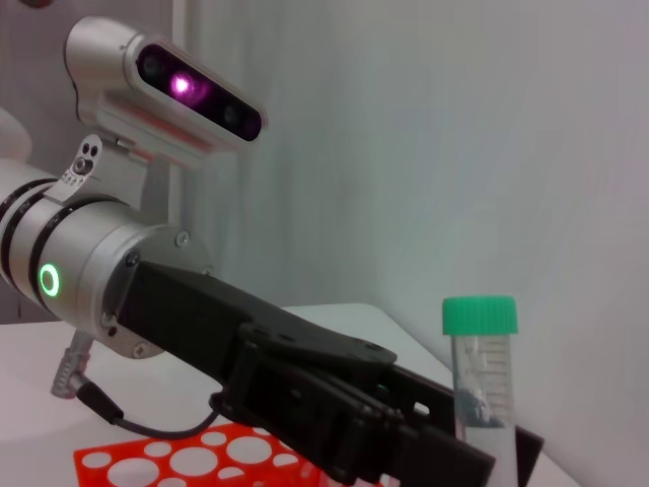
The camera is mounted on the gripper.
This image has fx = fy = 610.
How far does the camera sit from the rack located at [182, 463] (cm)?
Approx. 46 cm

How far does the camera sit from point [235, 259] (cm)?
Approx. 117 cm

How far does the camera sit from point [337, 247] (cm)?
Approx. 85 cm

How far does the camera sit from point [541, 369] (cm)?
Approx. 55 cm

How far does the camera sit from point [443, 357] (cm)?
Approx. 67 cm

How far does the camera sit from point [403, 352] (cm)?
Approx. 67 cm

